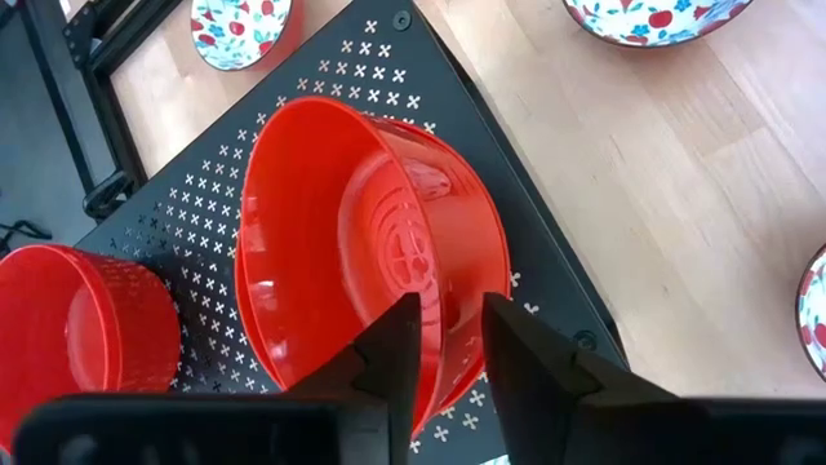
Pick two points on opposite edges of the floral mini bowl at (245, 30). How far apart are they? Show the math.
Actual size: about 10.5 cm
Edges: (192, 35), (300, 35)
Apparent size = 300 - 192 = 108 px
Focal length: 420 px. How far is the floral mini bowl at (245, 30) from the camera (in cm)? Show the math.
Distance from the camera = focal length * actual size / apparent size = 420 * 10.5 / 108 = 40.8 cm
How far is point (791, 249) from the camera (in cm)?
26.8
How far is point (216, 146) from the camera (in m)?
0.25
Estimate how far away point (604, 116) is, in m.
0.31
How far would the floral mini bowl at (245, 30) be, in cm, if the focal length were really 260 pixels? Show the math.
Distance from the camera = focal length * actual size / apparent size = 260 * 10.5 / 108 = 25.3 cm
